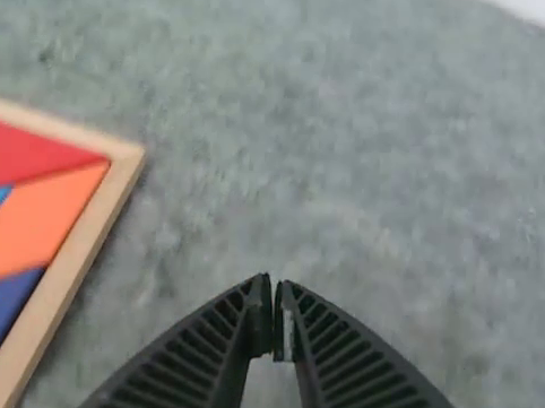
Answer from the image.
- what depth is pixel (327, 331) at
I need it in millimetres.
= 102
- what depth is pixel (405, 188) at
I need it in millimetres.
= 236
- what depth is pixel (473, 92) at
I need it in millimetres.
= 285
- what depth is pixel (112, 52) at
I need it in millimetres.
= 241
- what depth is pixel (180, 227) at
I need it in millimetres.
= 201
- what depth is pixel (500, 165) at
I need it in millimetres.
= 258
